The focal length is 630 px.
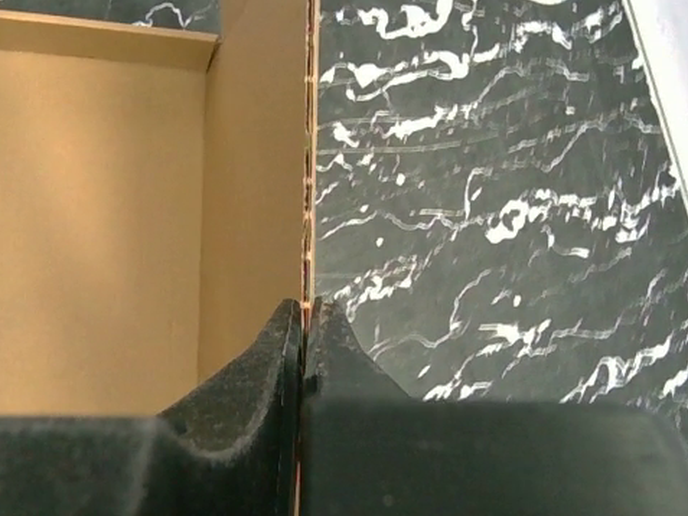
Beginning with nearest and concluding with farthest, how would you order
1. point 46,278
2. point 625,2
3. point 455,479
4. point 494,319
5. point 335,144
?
point 455,479 < point 46,278 < point 335,144 < point 494,319 < point 625,2

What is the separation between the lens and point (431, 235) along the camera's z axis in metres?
0.469

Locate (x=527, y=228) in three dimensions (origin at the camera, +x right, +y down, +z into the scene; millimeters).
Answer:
(146, -24, 497)

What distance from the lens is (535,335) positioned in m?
0.501

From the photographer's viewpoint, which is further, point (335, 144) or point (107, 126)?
point (335, 144)

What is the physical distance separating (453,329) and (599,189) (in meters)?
0.177

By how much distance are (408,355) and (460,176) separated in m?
0.141

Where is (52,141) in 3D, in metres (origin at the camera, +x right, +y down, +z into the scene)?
(-0.175, -0.070, 0.372)

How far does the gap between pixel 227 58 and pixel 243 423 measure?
0.871 feet

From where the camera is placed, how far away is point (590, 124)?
0.517m

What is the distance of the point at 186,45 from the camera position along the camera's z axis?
0.356 m

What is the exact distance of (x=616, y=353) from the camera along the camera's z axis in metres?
0.529

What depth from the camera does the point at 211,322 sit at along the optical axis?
34.5 centimetres

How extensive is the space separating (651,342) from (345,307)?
0.283 meters

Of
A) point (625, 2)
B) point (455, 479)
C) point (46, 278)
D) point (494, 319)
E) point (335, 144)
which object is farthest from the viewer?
point (625, 2)

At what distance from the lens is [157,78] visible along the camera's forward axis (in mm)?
388

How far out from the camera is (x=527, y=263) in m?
0.498

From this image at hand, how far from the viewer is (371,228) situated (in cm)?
45.3

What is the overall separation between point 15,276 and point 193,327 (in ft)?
0.360

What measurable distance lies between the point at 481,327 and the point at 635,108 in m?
0.238

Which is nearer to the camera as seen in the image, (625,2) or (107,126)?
(107,126)

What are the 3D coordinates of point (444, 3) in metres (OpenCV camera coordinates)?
(0.077, -0.194, 0.470)

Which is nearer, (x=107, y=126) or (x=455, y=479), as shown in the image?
(x=455, y=479)
